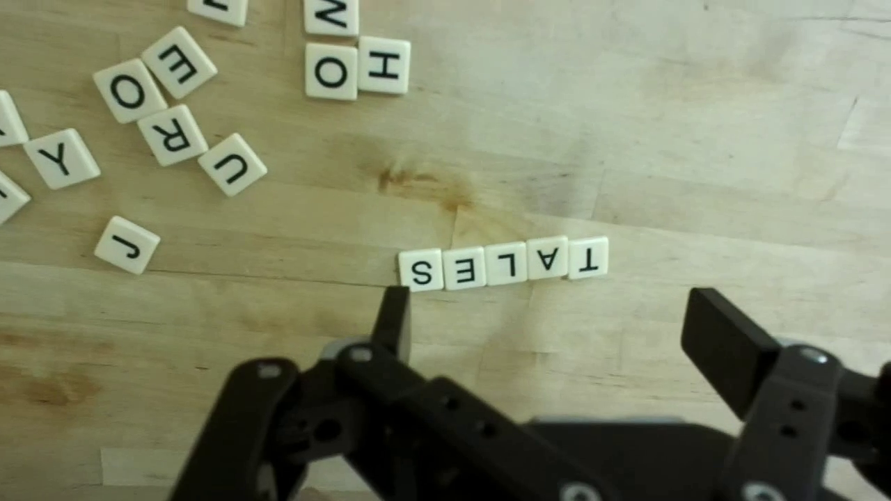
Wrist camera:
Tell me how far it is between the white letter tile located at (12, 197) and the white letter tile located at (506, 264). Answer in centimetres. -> About 19.5 centimetres
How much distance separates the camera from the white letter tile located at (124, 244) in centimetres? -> About 20.4 centimetres
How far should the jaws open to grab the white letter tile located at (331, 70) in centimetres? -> About 1.8 centimetres
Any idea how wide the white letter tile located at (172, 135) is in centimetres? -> About 1.9 centimetres
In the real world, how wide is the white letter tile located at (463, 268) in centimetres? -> About 1.8 centimetres
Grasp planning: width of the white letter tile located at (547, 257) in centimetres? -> About 1.8 centimetres
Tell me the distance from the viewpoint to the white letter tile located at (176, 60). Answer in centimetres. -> About 18.1 centimetres
